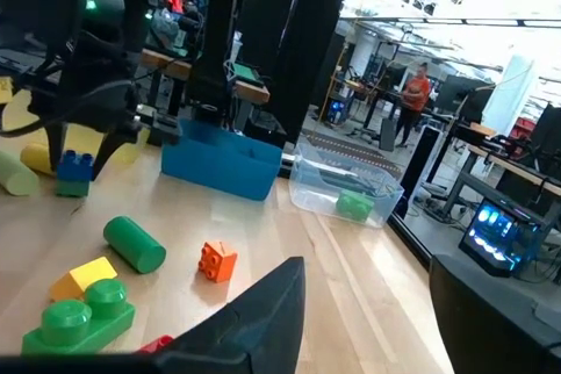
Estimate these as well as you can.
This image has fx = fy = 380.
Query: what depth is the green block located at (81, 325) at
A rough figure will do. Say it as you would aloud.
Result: Twenty-four centimetres.
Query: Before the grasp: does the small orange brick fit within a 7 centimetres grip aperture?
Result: Yes.
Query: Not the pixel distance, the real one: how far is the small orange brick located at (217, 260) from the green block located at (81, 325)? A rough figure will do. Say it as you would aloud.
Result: Fourteen centimetres.
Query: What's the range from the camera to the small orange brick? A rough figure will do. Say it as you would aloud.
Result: Thirty-eight centimetres.
